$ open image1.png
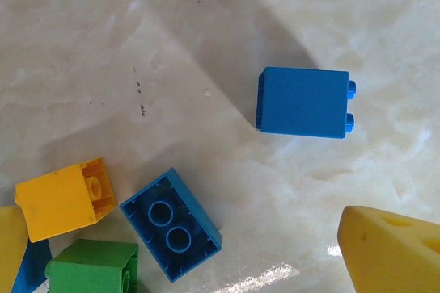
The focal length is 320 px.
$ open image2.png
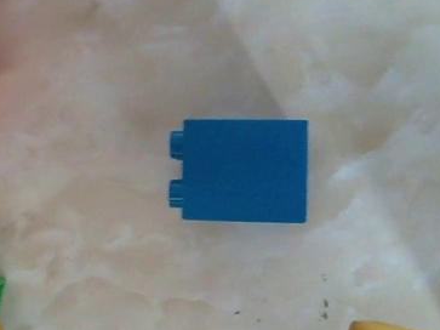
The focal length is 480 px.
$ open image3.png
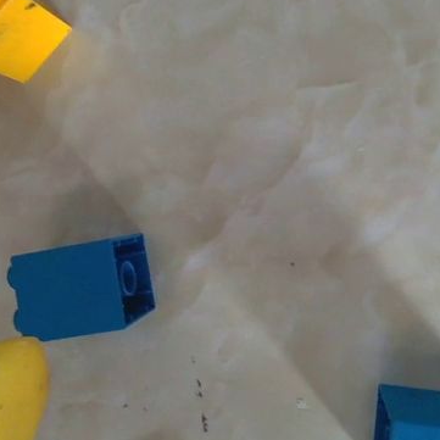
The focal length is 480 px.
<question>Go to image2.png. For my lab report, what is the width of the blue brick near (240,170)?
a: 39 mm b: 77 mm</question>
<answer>a: 39 mm</answer>
